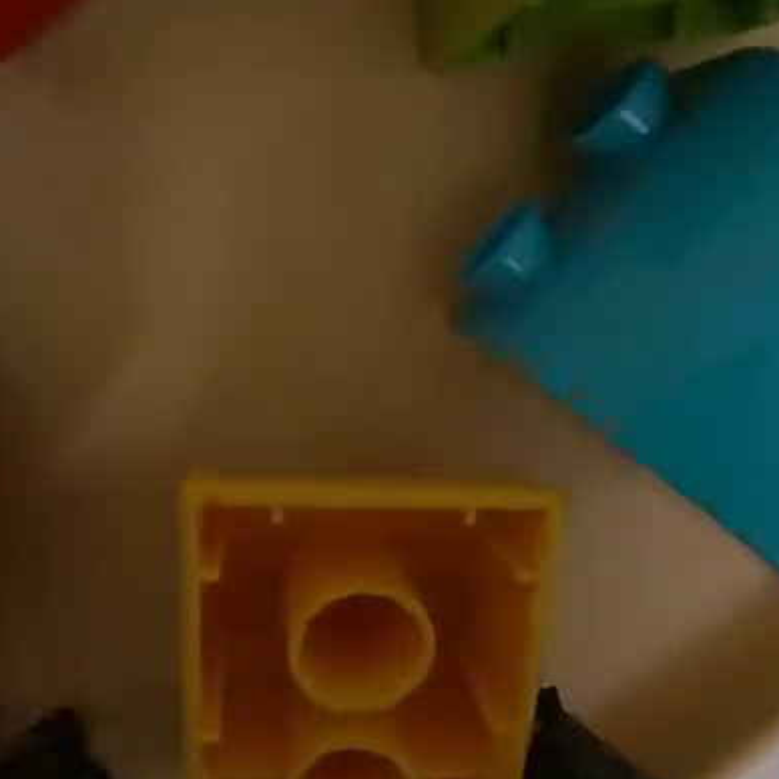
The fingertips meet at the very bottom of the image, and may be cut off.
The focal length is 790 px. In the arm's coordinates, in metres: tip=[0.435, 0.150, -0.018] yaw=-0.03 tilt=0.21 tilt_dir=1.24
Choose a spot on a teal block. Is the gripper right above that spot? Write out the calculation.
Teal block: at (765, 304)
Where the gripper would land: (304, 755)
Error right in the image ≈ 0.033 m
Error up in the image ≈ 0.054 m
Image right, in the arm's axes = (cos(yaw), sin(yaw)) = (cos(-0.03), sin(-0.03)) = (1.000, -0.030)
Image up, in the arm's axes = (-sin(yaw), cos(yaw)) = (0.030, 1.000)
Move = error right * image right + error up * image up = 0.033 * (1.000, -0.030) + 0.054 * (0.030, 1.000) = (0.035, 0.053) m
Target = tip + move = (0.435, 0.150) + (0.035, 0.053) = (0.470, 0.203) m
Distance to move = sqrt(0.035^2 + 0.053^2) = 0.064 m
Lined up (within 0.02 m)? 0.064 >= 0.02, so no
